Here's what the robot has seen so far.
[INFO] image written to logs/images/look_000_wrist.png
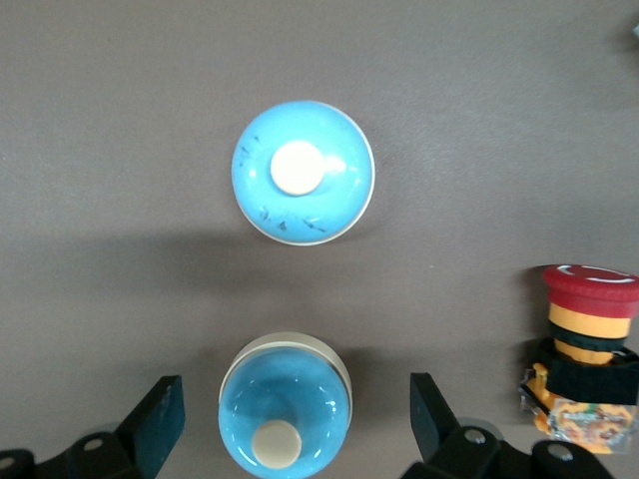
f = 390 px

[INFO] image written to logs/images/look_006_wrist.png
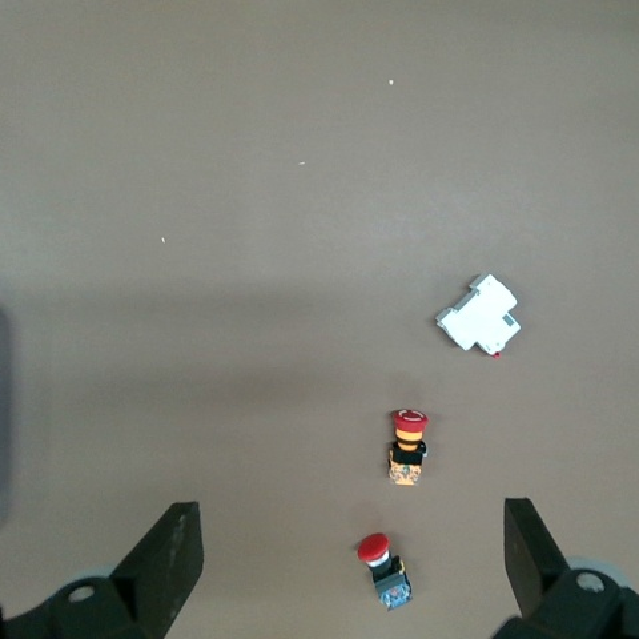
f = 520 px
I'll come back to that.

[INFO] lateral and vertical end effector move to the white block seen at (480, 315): Right by 113 mm; up by 22 mm.
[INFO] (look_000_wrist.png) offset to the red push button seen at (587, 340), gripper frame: Right by 121 mm; up by 19 mm; back by 5 mm.
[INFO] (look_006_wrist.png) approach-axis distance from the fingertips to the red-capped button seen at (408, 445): 389 mm.
